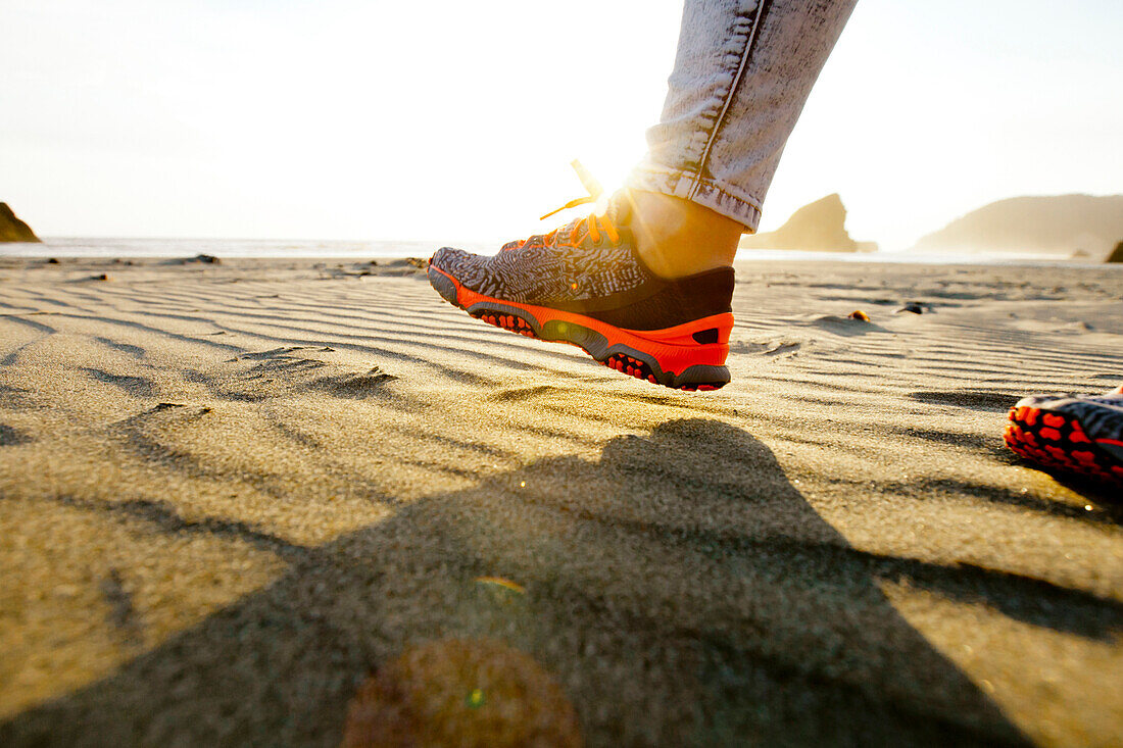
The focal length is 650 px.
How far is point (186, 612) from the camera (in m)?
0.285
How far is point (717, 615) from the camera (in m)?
0.296
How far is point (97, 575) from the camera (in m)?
0.299
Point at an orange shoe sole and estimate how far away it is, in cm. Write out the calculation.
Position in the image: (607, 339)
Opposite edges: (433, 286), (727, 368)
Span in the image = sqrt((727 - 433)^2 + (368 - 286)^2) = 305 px
Real span: about 26.1 cm
Distance from the camera = focal length * real span / span in the image = 650 * 26.1 / 305 = 55.6 cm
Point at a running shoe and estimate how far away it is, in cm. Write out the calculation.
Position in the image: (598, 301)
Opposite edges: (435, 254), (727, 337)
Span in the image = sqrt((727 - 435)^2 + (337 - 254)^2) = 304 px
Real span: about 26.9 cm
Distance from the camera = focal length * real span / span in the image = 650 * 26.9 / 304 = 57.5 cm
